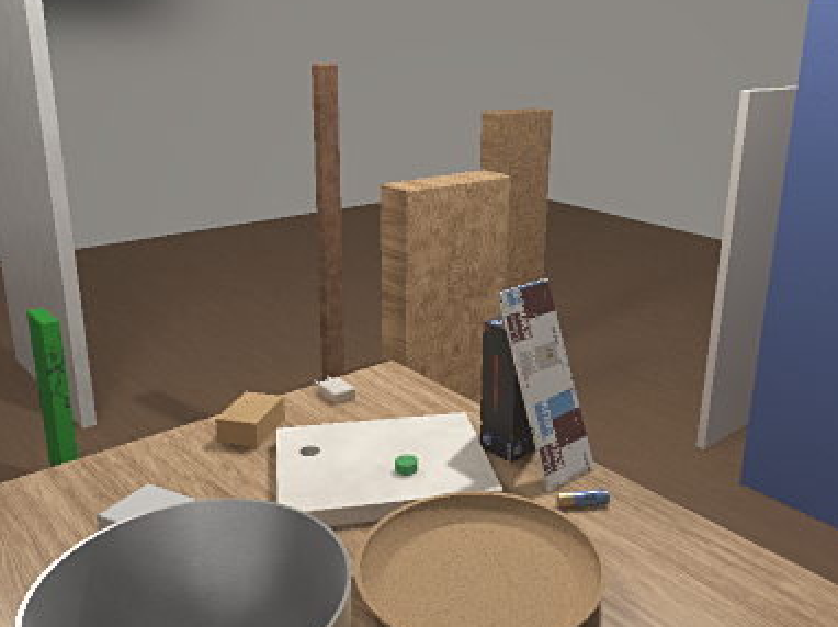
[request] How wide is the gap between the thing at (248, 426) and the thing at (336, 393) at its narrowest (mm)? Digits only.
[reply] 64
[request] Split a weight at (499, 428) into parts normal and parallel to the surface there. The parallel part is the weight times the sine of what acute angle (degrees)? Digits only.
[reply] 90
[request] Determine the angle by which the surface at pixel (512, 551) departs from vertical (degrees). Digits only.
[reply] 90
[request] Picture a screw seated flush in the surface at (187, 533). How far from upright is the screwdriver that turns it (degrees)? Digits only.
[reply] 88
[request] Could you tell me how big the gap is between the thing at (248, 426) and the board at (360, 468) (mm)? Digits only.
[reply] 16
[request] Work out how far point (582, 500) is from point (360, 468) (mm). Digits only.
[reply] 220
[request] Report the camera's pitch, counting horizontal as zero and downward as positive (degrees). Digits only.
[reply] 20
